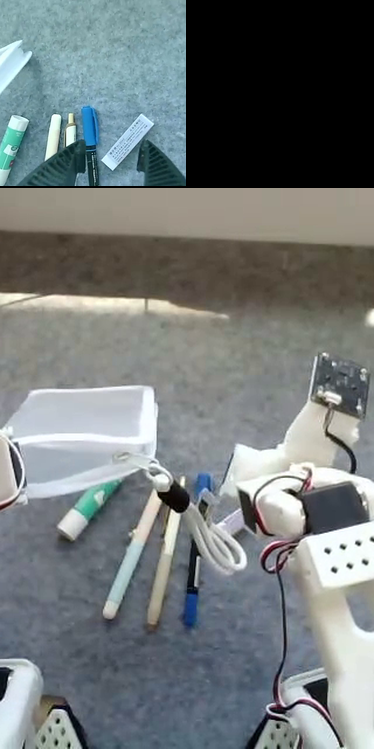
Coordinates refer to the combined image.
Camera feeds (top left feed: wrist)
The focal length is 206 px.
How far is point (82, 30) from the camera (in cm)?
23.0
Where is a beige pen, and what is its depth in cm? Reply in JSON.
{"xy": [70, 132], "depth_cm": 21.6}
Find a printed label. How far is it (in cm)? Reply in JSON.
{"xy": [127, 141], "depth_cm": 19.0}
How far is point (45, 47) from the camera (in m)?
0.242
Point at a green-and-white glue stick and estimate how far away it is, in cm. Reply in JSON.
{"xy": [7, 151], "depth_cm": 22.6}
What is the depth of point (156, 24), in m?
0.207
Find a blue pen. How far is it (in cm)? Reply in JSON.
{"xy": [90, 123], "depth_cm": 20.9}
